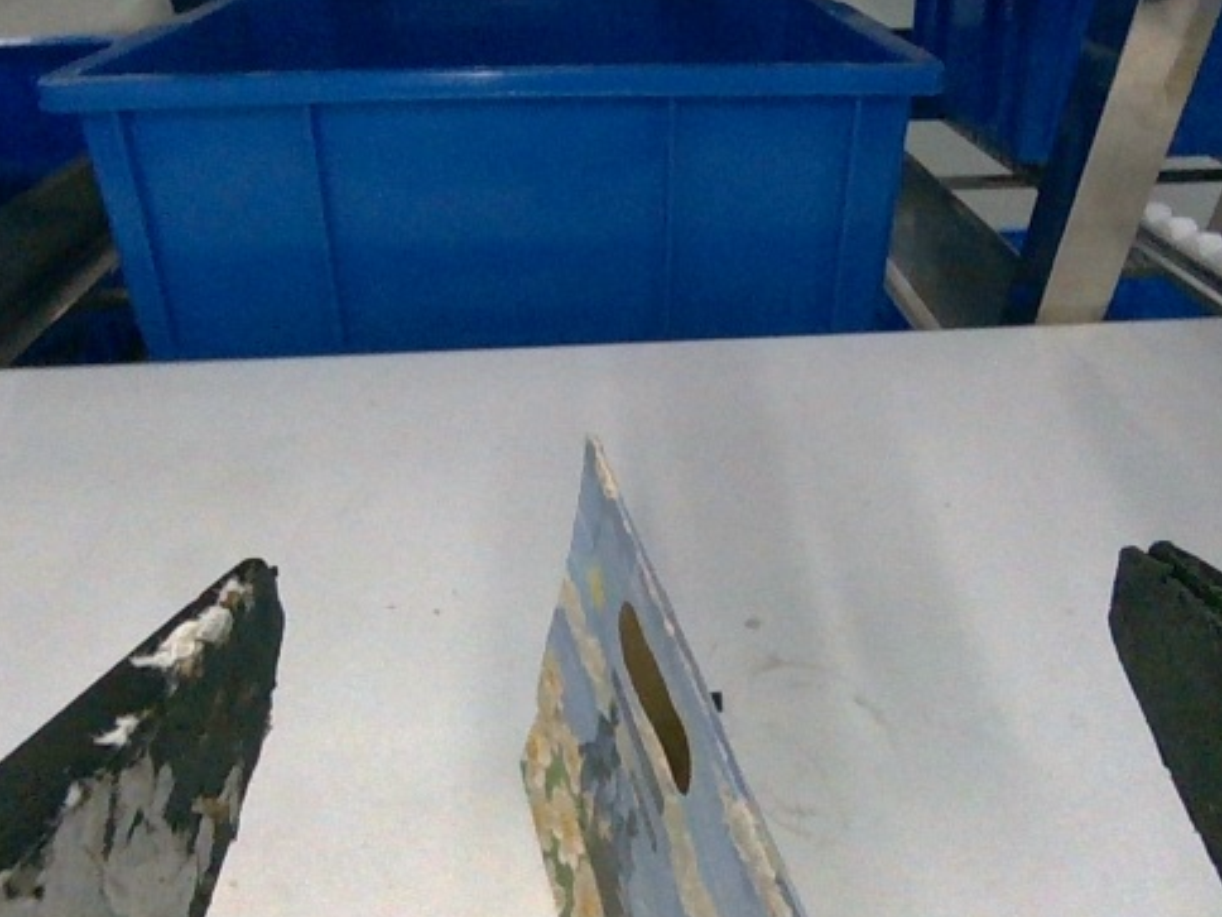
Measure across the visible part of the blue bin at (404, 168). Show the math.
Actual span ≈ 42.6 cm
Opposite edges: (99, 178), (899, 153)
Span in pixels = sqrt((899 - 99)^2 + (178 - 153)^2) = 800 px
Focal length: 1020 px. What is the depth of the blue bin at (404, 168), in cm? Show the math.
Depth = focal length * actual span / span in pixels = 1020 * 42.6 / 800 = 54.3 cm
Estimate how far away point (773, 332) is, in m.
0.606
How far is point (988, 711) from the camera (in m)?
0.359
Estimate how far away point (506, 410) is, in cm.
48.5
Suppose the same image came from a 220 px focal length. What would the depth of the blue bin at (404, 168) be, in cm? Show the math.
Depth = focal length * actual span / span in pixels = 220 * 42.6 / 800 = 11.7 cm
